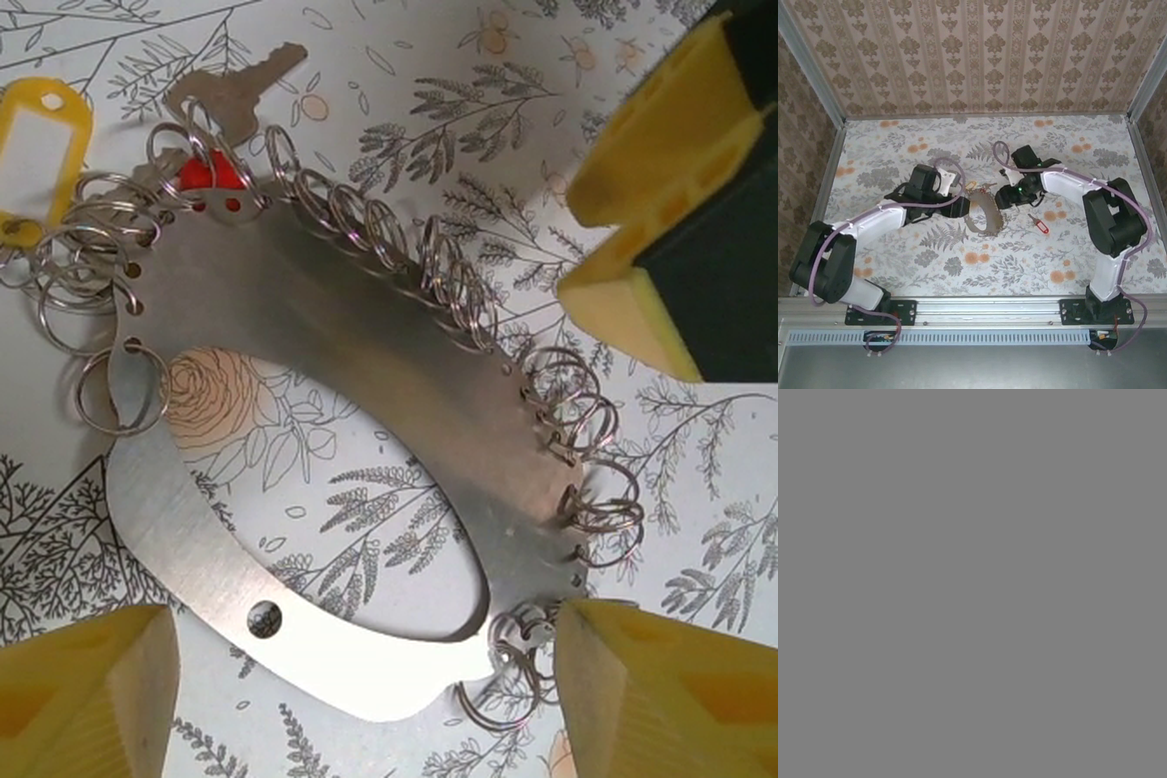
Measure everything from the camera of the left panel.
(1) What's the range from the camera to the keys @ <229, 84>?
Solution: 0.200 meters
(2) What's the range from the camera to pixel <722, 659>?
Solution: 0.074 meters
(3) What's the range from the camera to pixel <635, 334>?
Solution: 0.161 meters
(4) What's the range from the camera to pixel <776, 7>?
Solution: 0.176 meters
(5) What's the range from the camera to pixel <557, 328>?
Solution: 0.243 meters
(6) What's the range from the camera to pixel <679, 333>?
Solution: 0.153 meters
